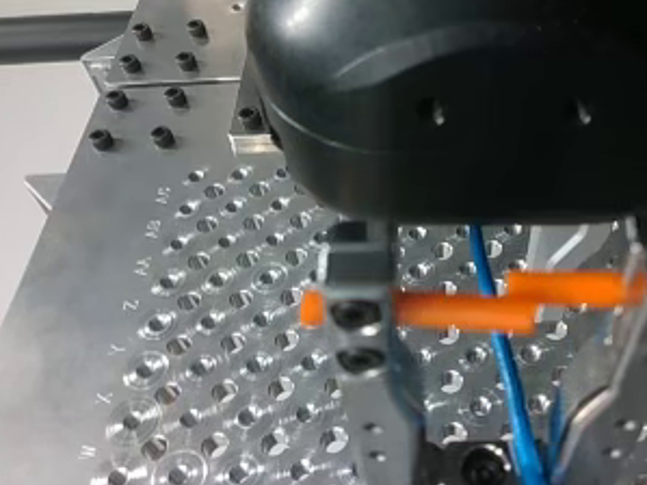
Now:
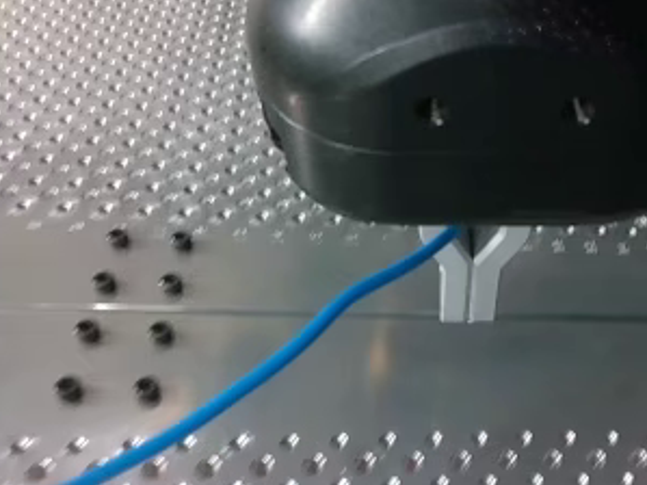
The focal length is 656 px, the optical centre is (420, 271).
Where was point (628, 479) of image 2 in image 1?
out of view
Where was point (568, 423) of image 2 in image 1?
out of view
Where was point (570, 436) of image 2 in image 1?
out of view
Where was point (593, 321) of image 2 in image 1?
out of view
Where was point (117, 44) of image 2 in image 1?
out of view
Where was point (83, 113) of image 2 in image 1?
out of view
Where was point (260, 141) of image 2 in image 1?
out of view
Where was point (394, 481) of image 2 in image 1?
out of view
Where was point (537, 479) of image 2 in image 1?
out of view
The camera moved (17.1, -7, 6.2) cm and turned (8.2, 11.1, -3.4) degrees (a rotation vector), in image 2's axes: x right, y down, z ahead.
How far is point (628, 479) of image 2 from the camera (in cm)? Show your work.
Same point in image 1: out of view, so can't triangulate
Depth by eye ~ 27.9 cm
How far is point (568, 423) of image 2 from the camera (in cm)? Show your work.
Same point in image 1: out of view, so can't triangulate
Depth by eye ~ 29.5 cm
